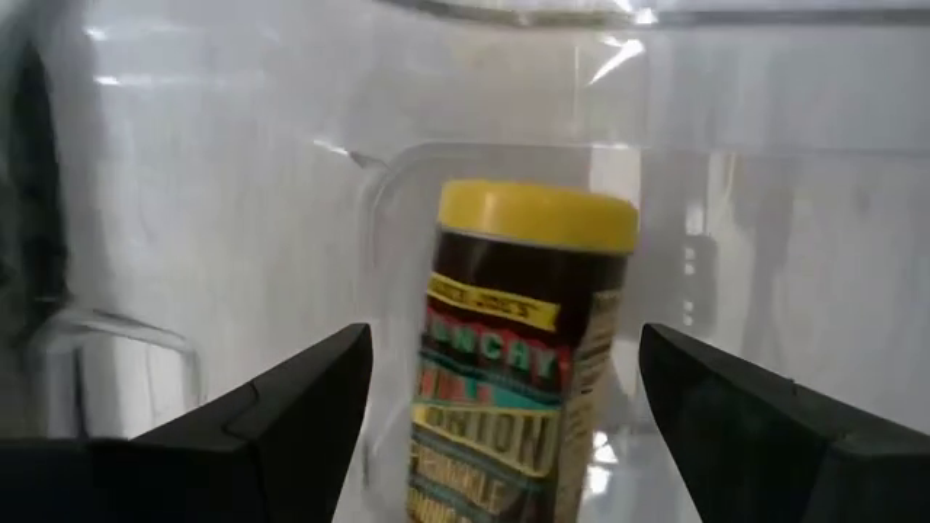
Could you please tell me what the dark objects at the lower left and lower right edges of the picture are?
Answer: They are the fingers of a gripper.
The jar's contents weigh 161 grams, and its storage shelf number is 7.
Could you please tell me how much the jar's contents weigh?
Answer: 161 grams
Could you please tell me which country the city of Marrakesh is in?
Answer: Marrakesh is in Morocco.
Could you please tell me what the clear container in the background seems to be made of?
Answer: Clear plastic
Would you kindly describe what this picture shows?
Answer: A seasoning jar with a yellow lid and a colorful label sits in a clear container, between two dark gripper fingers.
